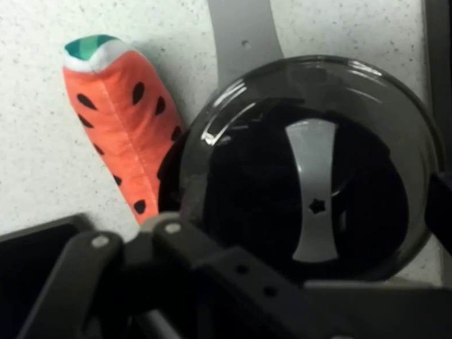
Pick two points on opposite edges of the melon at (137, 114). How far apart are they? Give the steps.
Actual size ≈ 4.8 cm
Endpoints: (90, 141), (170, 96)
Size in the image = √((170 − 90)² + (141 − 96)²) = 92 px
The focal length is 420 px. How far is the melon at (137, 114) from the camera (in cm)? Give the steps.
Depth = focal length × actual size ÷ size in the image = 420 × 4.8 ÷ 92 = 21.9 cm
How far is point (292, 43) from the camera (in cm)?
23.1
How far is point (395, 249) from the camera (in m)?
0.172
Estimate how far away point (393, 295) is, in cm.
9.2
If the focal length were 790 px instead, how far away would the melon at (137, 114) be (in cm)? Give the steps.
Depth = focal length × actual size ÷ size in the image = 790 × 4.8 ÷ 92 = 41.2 cm
